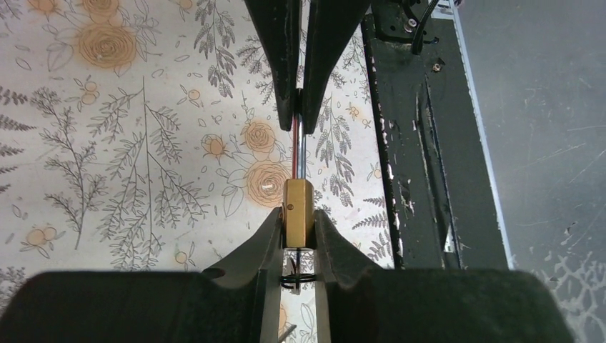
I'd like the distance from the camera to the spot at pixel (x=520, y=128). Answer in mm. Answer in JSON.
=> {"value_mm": 355}
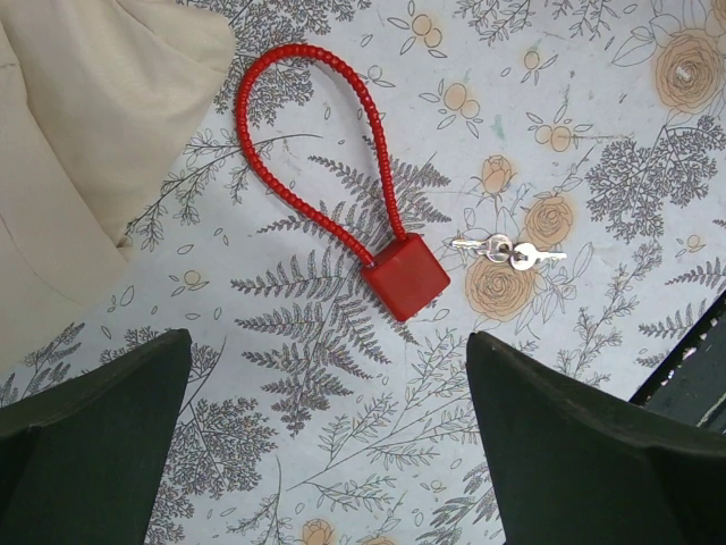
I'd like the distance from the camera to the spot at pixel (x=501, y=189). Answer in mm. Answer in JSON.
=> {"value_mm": 256}
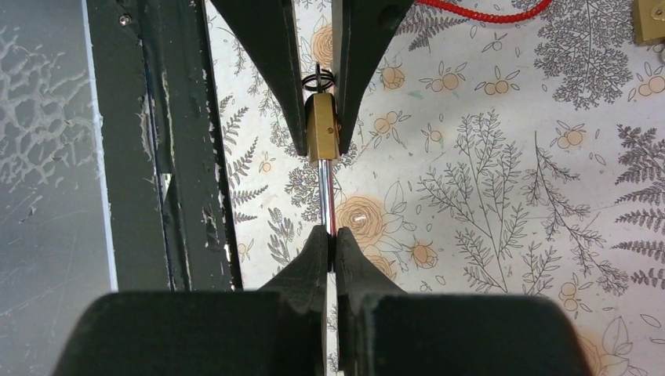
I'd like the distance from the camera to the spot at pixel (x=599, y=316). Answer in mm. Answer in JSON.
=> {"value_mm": 225}
